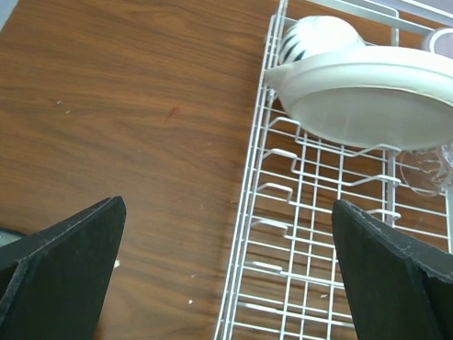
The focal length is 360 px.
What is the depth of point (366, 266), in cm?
10.8
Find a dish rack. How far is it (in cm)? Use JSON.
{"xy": [284, 315], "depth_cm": 38.7}
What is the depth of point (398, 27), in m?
0.450
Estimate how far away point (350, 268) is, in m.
0.123
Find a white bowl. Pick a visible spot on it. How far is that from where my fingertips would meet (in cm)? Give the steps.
Where the fingertips would meet: at (226, 208), depth ≈ 14.8 cm
White bowl: at (317, 35), depth ≈ 40.5 cm
Ahead = object depth − fingertip depth = 40.5 − 14.8 = 25.7 cm
Right of the fingertips ≈ 8.8 cm
Down from the fingertips ≈ -15.3 cm
Total distance = √(ahead² + right² + down²) = √(25.7² + 8.8² + (-15.3)²) = 31.2 cm
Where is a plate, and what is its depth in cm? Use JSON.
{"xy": [409, 99], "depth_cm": 28.5}
